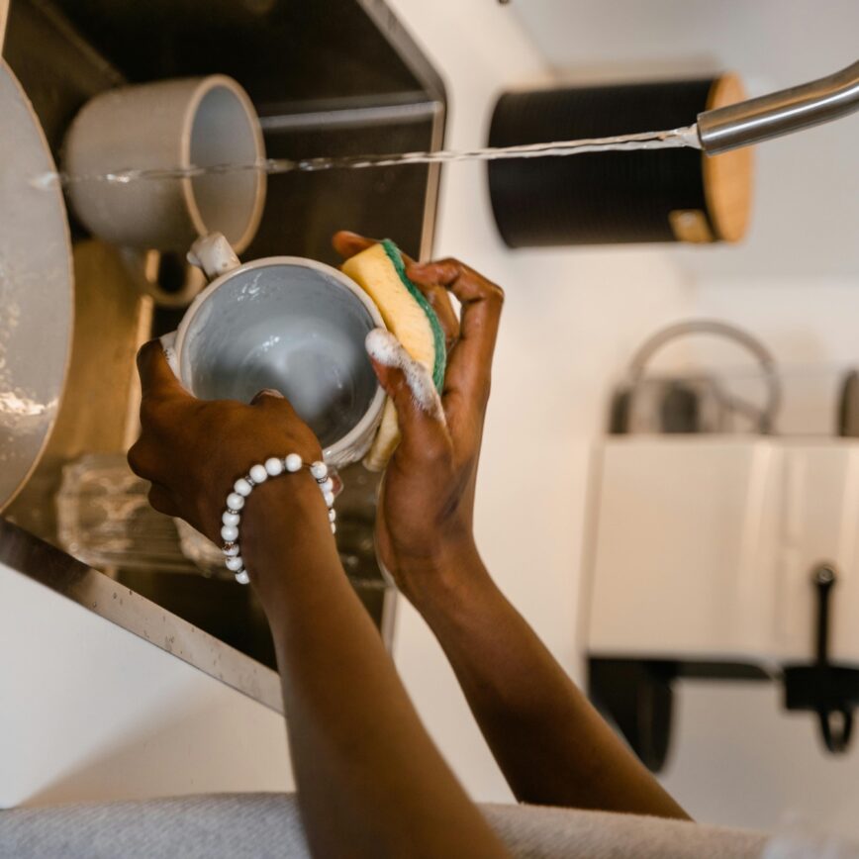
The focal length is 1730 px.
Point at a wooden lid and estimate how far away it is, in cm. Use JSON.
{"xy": [727, 170], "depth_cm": 122.0}
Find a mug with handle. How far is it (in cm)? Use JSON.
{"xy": [283, 342], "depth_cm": 72.7}
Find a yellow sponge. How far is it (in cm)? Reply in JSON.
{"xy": [402, 324], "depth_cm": 70.9}
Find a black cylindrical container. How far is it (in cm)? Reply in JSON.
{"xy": [619, 174], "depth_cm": 117.2}
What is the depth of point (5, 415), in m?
0.76
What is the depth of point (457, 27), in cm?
114.8
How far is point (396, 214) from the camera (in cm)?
100.4
